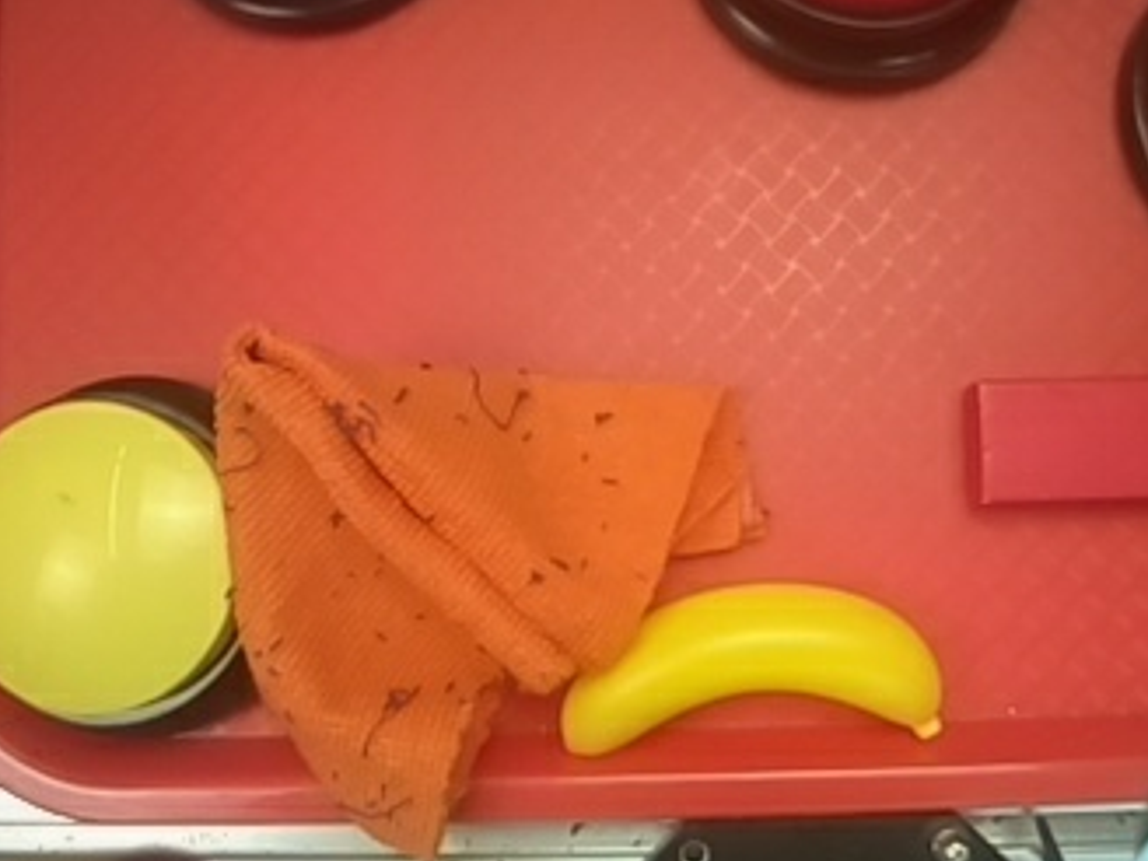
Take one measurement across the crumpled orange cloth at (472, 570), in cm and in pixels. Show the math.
Real size ≈ 10.8 cm
Endpoints: (437, 848), (498, 376)
Size in the image = √((498 - 437)² + (848 - 376)²) = 476 px
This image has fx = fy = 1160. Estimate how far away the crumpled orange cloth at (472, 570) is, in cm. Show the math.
Depth = focal length · real size / size in the image = 1160 · 10.8 / 476 = 26.3 cm
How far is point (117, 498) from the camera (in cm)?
24.4
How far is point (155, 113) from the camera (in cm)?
28.4
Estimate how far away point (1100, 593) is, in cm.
28.6
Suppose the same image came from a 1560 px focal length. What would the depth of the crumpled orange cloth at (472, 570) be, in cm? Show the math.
Depth = focal length · real size / size in the image = 1560 · 10.8 / 476 = 35.4 cm
